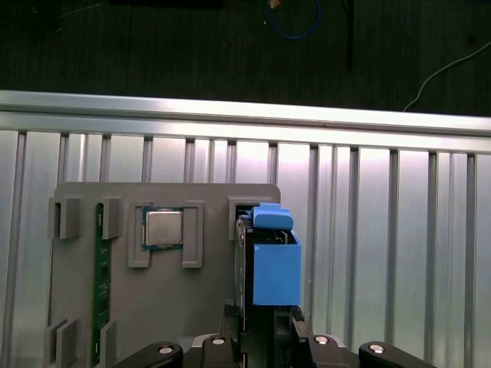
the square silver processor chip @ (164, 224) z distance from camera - 27 centimeters
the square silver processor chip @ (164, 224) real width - 3 centimeters
